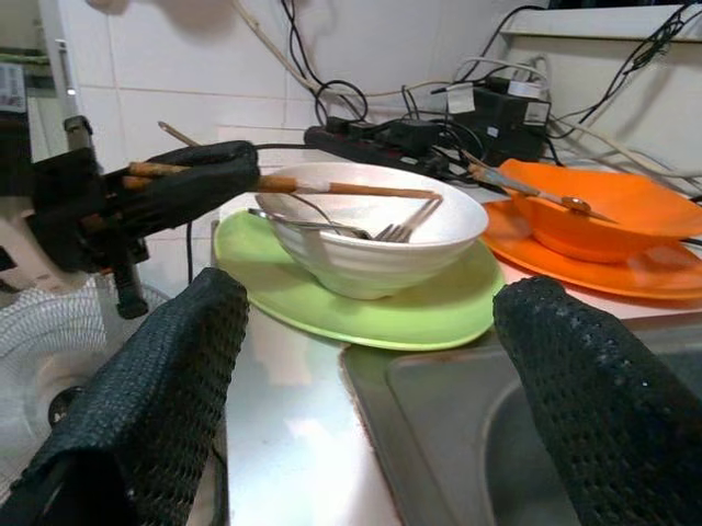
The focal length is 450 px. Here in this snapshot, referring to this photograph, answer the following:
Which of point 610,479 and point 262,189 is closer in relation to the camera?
point 610,479

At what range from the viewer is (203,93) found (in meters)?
0.77

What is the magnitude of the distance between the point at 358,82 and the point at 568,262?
54.6 cm

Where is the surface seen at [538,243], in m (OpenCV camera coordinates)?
(0.182, -0.015, 0.424)

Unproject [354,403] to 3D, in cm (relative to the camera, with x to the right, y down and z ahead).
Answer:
(0.3, 7.2, 22.1)

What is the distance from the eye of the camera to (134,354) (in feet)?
0.22

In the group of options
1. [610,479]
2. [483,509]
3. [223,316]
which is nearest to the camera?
[610,479]

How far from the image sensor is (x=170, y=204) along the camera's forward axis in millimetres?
214

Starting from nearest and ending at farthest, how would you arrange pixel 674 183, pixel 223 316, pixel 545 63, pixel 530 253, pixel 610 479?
1. pixel 610 479
2. pixel 223 316
3. pixel 530 253
4. pixel 674 183
5. pixel 545 63

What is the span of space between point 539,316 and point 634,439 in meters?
0.03

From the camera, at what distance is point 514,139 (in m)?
0.69

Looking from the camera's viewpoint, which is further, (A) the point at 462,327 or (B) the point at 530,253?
(B) the point at 530,253

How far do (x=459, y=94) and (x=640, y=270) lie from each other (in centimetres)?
43.8

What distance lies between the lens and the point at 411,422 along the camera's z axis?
214 mm

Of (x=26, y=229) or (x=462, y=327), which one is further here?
(x=462, y=327)

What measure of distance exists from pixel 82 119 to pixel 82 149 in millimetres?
38

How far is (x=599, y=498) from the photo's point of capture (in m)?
0.07

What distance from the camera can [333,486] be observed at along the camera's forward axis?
0.588 feet

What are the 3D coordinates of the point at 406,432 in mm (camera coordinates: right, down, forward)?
(27, 82, 208)

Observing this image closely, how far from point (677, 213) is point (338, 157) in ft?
1.43

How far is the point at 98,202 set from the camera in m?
0.20

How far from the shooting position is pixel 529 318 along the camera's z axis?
3.37 inches

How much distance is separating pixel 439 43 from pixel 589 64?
0.26 meters
